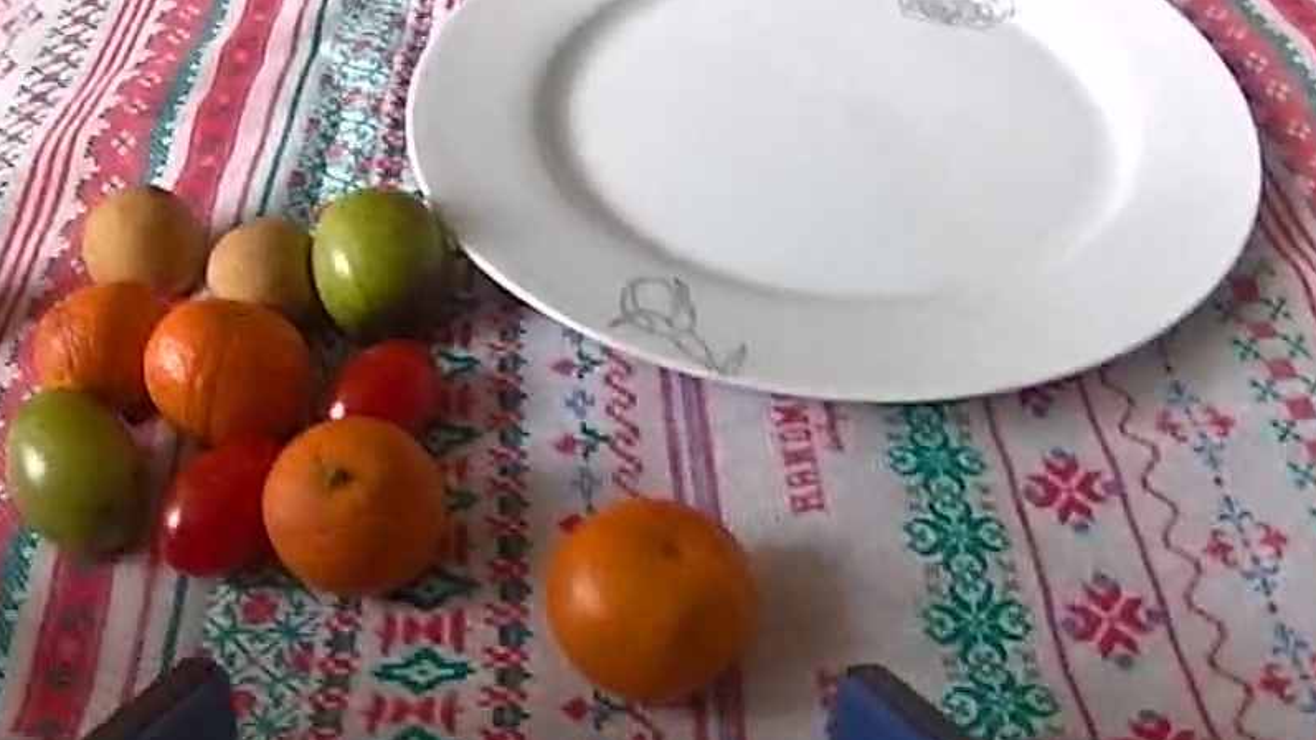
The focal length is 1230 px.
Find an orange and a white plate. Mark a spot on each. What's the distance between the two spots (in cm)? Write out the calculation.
Orange: pixel (651, 592), depth ≈ 18.5 cm
White plate: pixel (844, 144), depth ≈ 28.3 cm
Difference in the image plane ≈ 10.6 cm
Depth difference = 28.3 - 18.5 = 9.8 cm
Distance = √(difference in the image plane² + depth difference²) = √(10.6² + 9.8²) = 14.4 cm
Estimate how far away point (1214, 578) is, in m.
0.20
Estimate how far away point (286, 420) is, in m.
0.24
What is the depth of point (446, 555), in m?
0.22
